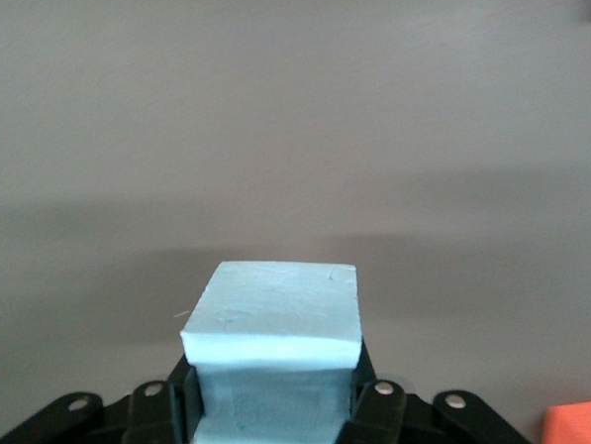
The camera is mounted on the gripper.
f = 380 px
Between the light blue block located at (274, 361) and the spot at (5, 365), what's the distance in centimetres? 31.6
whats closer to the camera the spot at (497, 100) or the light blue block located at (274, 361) light blue block located at (274, 361)
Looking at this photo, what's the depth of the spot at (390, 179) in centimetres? 29.9
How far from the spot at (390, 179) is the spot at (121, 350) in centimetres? 26.5
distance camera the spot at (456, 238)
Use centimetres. 31.7
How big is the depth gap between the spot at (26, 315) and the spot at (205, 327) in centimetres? 18.2
